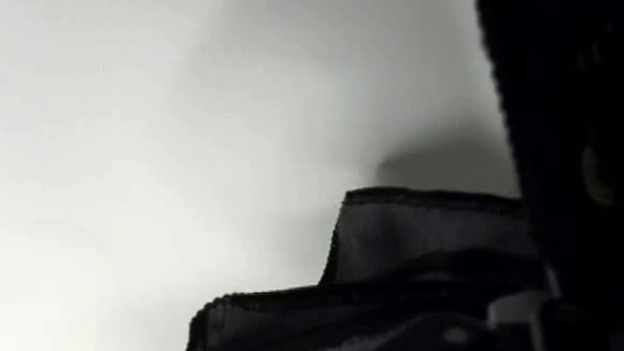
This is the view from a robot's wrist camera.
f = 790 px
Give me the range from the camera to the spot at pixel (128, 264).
The spot at pixel (128, 264) sits about 37.3 centimetres away.
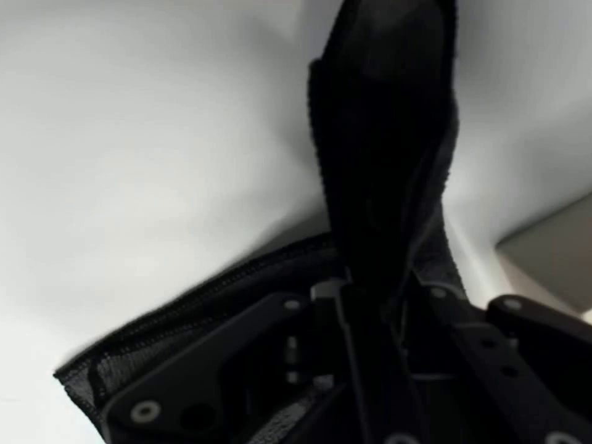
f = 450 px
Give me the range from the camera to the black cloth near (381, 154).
The black cloth near (381, 154) sits about 16.6 centimetres away.
